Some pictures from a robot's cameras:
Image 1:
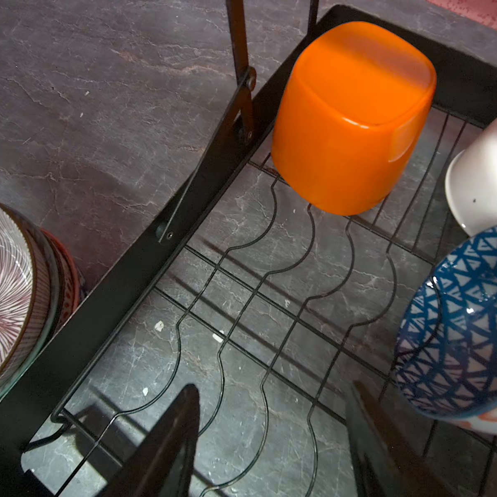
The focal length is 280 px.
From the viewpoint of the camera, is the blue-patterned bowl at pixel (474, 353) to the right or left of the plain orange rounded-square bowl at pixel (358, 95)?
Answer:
right
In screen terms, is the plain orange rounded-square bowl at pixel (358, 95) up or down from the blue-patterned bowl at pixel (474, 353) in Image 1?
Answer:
up
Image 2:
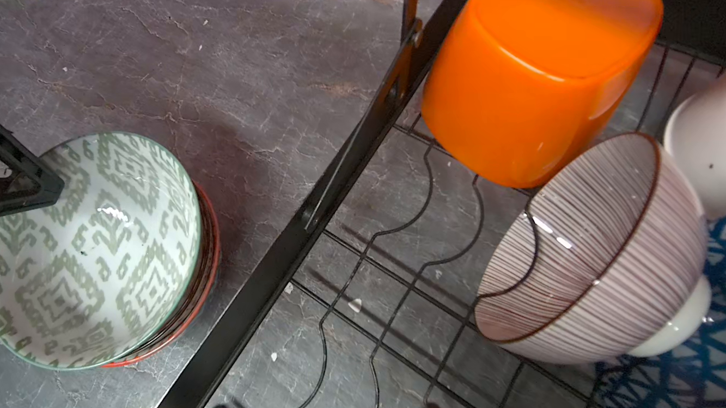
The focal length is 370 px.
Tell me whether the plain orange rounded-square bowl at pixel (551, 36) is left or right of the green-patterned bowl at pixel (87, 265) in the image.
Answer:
right
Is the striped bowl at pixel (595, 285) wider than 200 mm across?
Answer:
Nope.
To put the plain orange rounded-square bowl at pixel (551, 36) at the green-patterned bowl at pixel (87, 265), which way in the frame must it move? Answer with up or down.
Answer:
down
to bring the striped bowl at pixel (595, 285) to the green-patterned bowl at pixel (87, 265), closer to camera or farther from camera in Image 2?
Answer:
farther
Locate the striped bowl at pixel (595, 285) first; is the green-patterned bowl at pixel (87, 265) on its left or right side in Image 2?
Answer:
left
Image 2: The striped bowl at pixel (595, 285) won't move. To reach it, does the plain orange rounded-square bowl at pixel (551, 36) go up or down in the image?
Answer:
down
